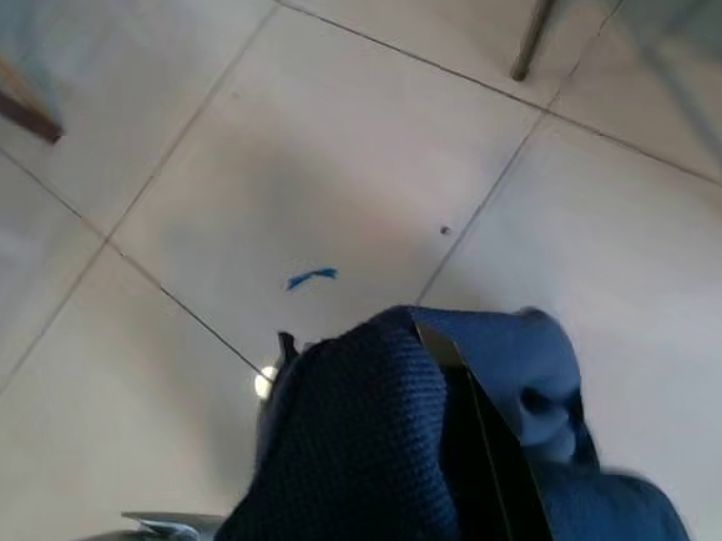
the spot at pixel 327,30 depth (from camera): 98.1 centimetres
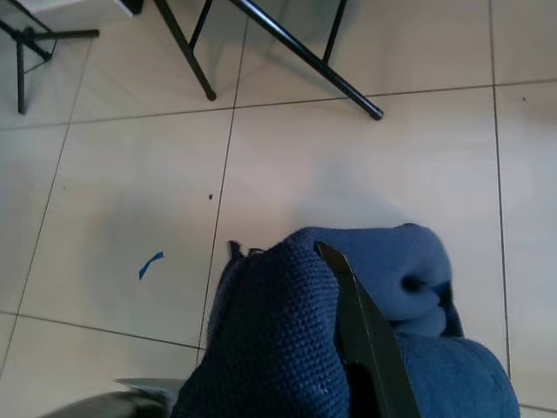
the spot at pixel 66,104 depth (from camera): 109.5 centimetres
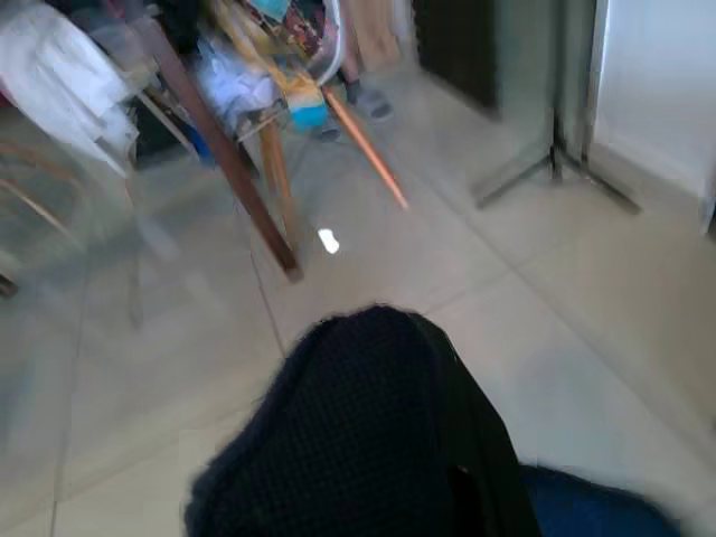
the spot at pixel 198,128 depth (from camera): 91.4 centimetres
